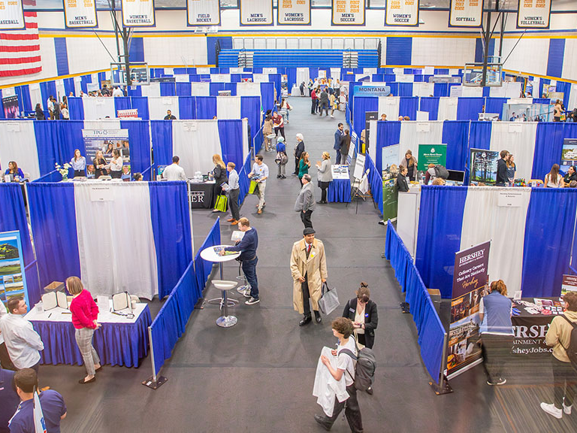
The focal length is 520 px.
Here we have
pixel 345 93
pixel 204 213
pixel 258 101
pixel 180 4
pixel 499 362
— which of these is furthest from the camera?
pixel 180 4

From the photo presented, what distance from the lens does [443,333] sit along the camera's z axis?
625cm

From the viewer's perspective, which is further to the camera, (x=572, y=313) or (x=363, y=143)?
(x=363, y=143)

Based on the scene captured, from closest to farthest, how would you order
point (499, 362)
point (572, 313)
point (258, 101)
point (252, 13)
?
point (572, 313)
point (499, 362)
point (252, 13)
point (258, 101)

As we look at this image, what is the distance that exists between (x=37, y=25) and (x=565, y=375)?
1100 inches

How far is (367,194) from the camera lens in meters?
14.6

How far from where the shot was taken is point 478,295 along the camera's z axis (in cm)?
670

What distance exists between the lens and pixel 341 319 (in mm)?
5109

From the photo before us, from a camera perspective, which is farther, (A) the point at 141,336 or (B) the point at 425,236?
(B) the point at 425,236

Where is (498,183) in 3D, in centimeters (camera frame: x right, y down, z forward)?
(513, -82, 1260)

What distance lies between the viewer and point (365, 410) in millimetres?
6135

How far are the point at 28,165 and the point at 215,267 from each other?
25.3 feet

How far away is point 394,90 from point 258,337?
19.5 m

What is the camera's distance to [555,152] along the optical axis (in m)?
14.3

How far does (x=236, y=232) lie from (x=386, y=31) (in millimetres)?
35112

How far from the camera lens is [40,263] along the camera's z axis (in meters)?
8.59

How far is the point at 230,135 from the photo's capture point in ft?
48.2

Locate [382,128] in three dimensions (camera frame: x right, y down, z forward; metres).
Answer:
(2.65, -2.48, 14.71)

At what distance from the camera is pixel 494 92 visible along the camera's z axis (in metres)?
24.1

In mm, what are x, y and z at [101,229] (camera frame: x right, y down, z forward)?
(-3001, 211, 8433)

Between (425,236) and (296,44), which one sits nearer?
(425,236)

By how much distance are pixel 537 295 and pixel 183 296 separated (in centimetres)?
568

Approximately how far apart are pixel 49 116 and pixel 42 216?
18.0 metres
